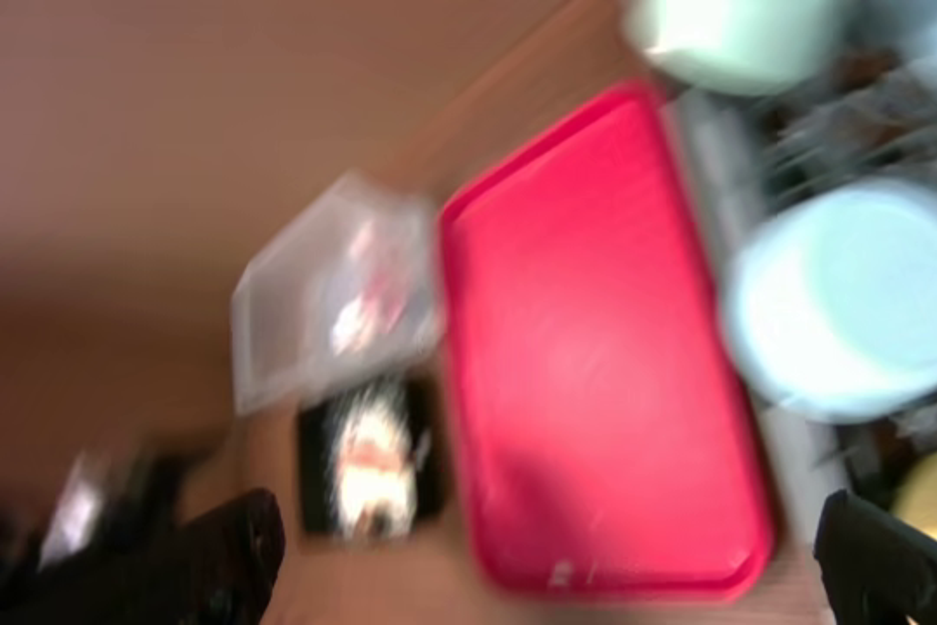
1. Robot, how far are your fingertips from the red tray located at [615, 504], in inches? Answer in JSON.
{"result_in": 15.3}
